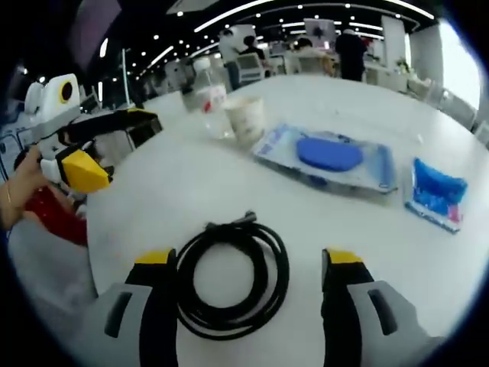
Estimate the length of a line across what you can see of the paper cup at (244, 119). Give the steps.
Actual span ≈ 5.9 cm
Edges: (231, 126), (263, 111)
Span in pixels = √((263 − 231)² + (126 − 111)²) = 35 px
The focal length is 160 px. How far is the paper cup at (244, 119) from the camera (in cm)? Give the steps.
Depth = focal length × actual span / span in pixels = 160 × 5.9 / 35 = 27.0 cm
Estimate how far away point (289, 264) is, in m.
0.13
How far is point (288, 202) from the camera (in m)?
0.18
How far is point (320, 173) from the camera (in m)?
0.19
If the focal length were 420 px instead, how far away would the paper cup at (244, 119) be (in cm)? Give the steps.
Depth = focal length × actual span / span in pixels = 420 × 5.9 / 35 = 70.8 cm
